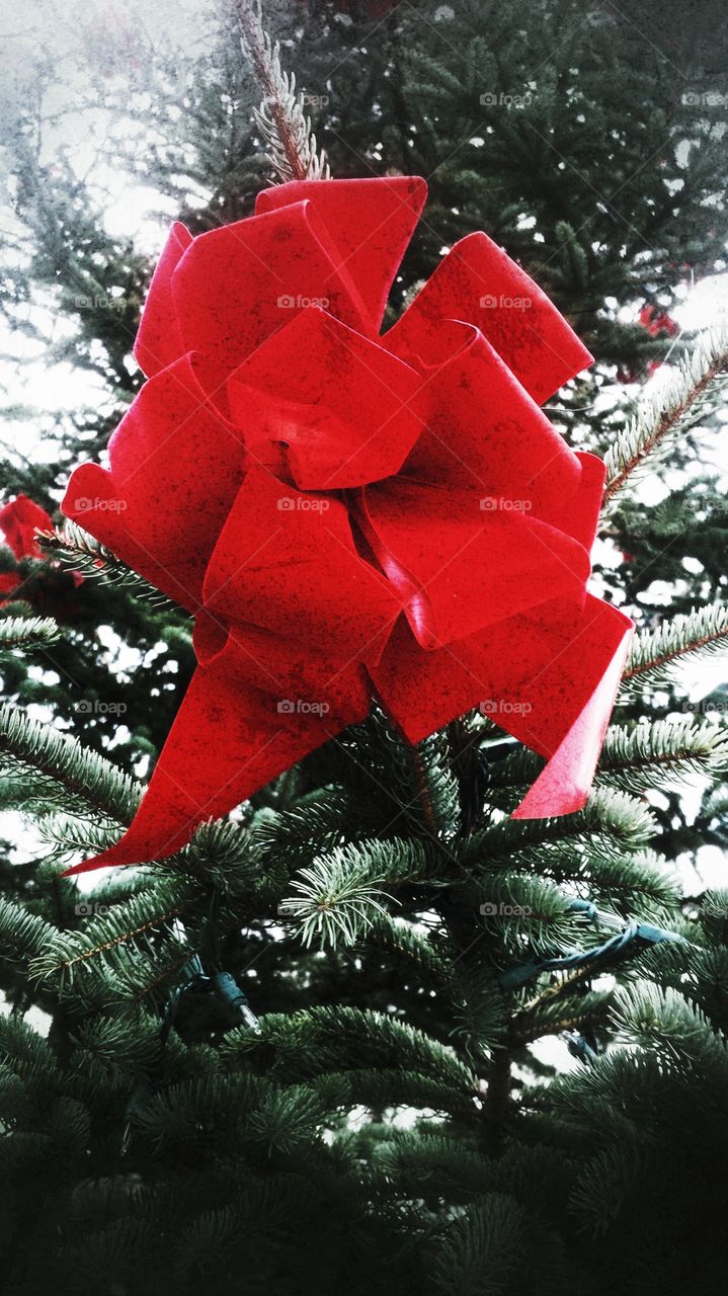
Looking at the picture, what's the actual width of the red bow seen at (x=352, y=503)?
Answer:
9.0 inches
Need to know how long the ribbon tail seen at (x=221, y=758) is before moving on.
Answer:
5.7 inches
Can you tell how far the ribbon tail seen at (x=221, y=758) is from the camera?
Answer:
20.7 inches
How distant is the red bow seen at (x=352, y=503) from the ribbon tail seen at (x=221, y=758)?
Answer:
4.6 inches
